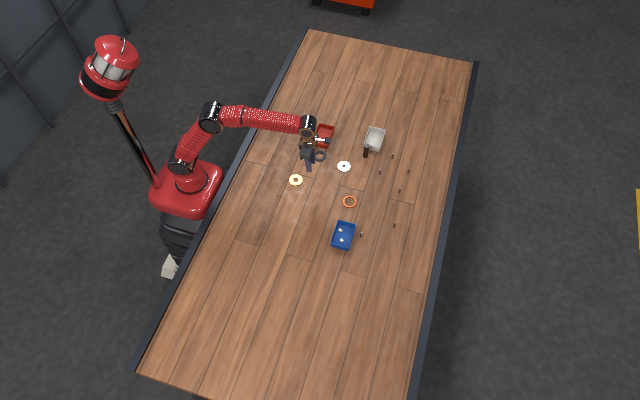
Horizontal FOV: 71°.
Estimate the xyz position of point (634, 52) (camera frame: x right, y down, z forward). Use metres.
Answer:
(2.879, -1.350, 4.120)

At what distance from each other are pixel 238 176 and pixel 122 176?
1.508 meters

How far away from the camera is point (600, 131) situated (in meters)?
3.627

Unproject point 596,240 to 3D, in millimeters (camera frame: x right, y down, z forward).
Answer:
(1914, 280, 3114)

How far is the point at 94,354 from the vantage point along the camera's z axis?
2.707 metres

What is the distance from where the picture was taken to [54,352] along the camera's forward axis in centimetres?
271.3

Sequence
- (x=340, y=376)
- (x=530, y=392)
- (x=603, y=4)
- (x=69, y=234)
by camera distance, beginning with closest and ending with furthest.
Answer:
(x=340, y=376)
(x=530, y=392)
(x=69, y=234)
(x=603, y=4)

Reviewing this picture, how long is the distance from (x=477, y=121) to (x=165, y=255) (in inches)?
103.32

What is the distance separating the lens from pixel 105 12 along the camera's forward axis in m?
3.946

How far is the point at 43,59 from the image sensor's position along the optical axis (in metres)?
3.445

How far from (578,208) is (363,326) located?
2.197 m

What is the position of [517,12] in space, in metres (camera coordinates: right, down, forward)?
(1.940, -1.842, 4.420)

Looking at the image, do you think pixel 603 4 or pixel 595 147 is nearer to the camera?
pixel 595 147

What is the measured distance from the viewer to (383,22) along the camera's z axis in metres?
4.336

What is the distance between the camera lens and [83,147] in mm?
3532

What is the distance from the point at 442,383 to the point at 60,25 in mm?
3773

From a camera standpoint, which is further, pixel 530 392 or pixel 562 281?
pixel 562 281

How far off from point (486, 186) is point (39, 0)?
11.645 feet

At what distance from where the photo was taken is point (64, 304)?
9.412ft

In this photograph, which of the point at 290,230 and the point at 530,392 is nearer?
the point at 290,230

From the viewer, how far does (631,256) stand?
10.011 ft

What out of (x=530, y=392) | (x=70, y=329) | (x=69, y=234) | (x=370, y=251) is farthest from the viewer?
(x=69, y=234)

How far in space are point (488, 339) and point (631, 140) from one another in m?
2.127
